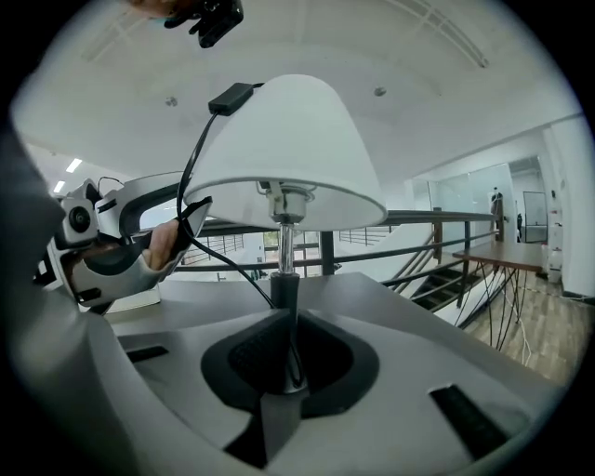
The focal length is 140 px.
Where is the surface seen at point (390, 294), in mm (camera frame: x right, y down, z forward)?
(260, 160, 334)

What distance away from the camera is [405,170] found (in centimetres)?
273.8

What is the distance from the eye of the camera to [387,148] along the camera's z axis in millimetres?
3088

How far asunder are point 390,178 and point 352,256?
3792 mm

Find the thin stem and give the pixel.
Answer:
(284, 250)

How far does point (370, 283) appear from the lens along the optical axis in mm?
438

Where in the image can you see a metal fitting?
[280, 196]

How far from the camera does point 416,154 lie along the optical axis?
2347 millimetres

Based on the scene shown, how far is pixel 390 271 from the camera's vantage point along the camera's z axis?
2272 mm

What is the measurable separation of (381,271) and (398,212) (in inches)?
80.34

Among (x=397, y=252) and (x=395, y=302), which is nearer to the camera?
(x=395, y=302)

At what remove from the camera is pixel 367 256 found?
2.287ft

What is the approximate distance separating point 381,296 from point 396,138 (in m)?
4.290

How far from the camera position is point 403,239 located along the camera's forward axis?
91.31 inches

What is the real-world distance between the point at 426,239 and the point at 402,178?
1706mm

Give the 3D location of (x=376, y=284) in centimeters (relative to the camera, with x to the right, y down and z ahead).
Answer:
(25.8, 15.8, 41.4)

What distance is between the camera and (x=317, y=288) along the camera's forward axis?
440mm

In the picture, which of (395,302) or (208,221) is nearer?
(395,302)

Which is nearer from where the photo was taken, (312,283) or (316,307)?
(316,307)
